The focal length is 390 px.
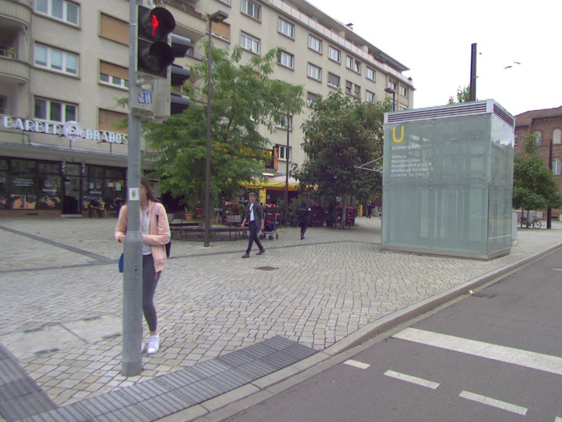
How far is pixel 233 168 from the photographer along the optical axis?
13324mm

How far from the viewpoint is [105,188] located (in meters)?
29.6

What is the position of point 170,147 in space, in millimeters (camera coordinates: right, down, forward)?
(-3870, -2131, 14119)

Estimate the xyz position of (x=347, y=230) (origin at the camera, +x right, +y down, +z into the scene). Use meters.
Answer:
(3.75, 1.04, 21.79)

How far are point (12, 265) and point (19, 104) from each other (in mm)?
16517

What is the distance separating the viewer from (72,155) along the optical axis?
22.0 metres

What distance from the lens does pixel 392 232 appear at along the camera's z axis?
12.6m

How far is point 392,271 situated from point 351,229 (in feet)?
46.1

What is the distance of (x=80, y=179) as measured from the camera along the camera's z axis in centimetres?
2360

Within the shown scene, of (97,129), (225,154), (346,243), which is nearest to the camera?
(225,154)

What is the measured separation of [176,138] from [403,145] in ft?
27.3

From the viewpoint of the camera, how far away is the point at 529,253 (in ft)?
41.2

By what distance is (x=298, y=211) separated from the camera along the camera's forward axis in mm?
16366

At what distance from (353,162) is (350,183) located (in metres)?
1.13

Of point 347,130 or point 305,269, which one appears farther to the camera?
point 347,130

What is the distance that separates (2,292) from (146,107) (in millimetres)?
4653

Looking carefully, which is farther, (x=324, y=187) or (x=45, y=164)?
(x=45, y=164)

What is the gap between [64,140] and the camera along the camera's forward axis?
75.4 feet

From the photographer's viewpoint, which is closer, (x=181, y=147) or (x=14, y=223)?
(x=181, y=147)

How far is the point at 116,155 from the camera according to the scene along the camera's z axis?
74.7 feet

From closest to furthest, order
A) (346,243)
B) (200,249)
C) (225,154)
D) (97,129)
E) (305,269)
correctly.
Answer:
(305,269), (200,249), (225,154), (346,243), (97,129)

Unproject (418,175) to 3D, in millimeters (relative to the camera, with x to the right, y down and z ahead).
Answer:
(4301, -1063, 12032)

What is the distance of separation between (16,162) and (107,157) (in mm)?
5961
